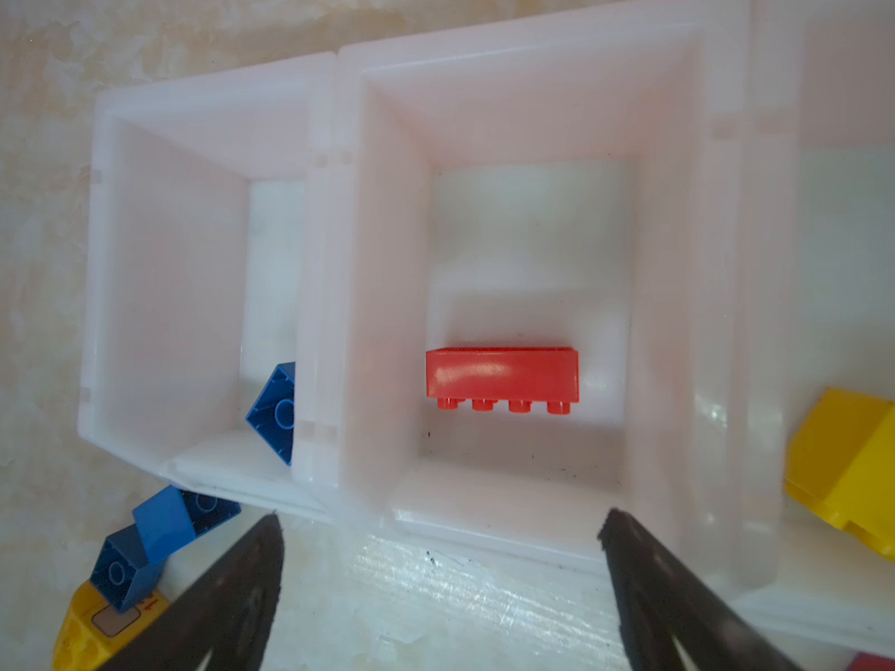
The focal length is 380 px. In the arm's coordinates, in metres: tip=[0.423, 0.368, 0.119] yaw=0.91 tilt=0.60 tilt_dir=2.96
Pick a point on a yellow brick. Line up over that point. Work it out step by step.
Yellow brick: pixel (880, 469)
Going straight down, the gripper lands at: (497, 439)
Offset right in the picture ~ 0.128 m
Offset up in the picture ~ 0.007 m (measured in the arm's xy plane; from this camera angle, the point appears below the landing spot)
Picture right, in the arm's axes = (cos(yaw), sin(yaw)) = (cos(0.91), sin(0.91)) = (0.614, 0.790)
Picture up, in the arm's axes = (-sin(yaw), cos(yaw)) = (-0.790, 0.614)
Move = offset right * picture right + offset up * picture up = 0.128 * (0.614, 0.790) + 0.007 * (-0.790, 0.614) = (0.073, 0.105) m
Target = tip + move = (0.423, 0.368) + (0.073, 0.105) = (0.496, 0.473) m
Distance to move = sqrt(0.073**2 + 0.105**2) = 0.128 m
Lined up to begin with (within 0.02 m)? 0.128 >= 0.02, so no
